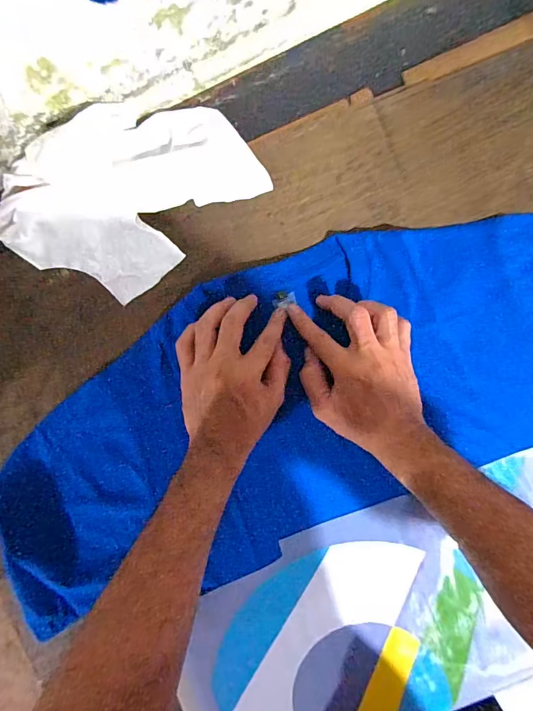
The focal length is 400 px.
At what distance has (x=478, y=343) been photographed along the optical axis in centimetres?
41.0

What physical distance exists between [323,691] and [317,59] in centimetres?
64.7

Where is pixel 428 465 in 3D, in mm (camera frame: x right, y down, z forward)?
(136, 92, 341)

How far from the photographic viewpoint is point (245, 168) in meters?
0.40

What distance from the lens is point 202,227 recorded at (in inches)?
15.66

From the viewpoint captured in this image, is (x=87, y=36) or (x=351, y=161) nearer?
(x=87, y=36)

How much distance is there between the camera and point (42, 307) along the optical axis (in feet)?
1.30

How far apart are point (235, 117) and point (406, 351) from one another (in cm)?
29.0

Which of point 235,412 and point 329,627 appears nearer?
point 235,412

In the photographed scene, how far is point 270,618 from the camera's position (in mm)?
415

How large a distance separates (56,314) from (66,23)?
0.24m

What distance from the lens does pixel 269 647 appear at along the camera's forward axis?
0.41 m

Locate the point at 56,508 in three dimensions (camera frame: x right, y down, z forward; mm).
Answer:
(-212, 154, 398)

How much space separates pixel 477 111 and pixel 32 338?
1.660 ft

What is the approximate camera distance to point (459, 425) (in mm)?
401

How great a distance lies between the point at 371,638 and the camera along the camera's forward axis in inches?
16.35

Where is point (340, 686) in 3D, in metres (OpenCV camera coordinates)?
(0.075, 0.336, 0.415)

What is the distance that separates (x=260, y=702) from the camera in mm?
414

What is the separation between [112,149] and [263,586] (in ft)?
1.51

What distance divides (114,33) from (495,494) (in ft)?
1.52

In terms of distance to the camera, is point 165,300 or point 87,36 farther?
point 165,300
